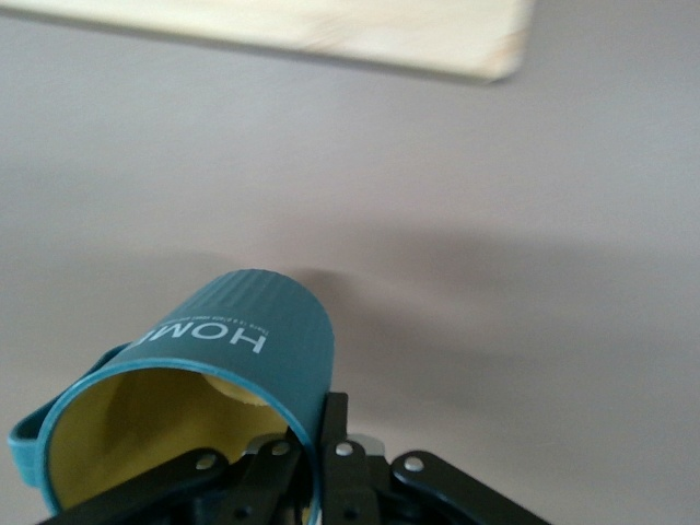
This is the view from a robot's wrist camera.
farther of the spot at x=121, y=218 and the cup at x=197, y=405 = the spot at x=121, y=218
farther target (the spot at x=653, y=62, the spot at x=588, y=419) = the spot at x=588, y=419
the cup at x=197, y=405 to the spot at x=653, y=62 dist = 28.7 cm
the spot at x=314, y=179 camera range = 24.9 cm
